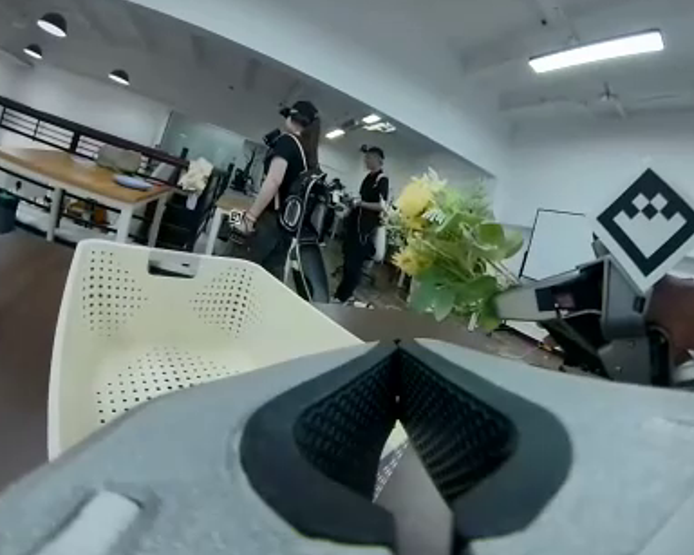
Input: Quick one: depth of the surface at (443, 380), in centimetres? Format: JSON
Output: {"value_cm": 8.5}
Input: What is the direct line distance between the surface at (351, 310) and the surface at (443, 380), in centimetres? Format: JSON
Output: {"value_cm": 71.3}
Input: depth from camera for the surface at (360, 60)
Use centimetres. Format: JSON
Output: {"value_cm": 223.4}
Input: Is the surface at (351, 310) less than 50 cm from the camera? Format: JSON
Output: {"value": false}
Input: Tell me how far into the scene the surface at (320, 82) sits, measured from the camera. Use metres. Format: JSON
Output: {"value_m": 2.229}
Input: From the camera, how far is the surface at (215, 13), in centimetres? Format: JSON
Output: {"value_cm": 165.0}
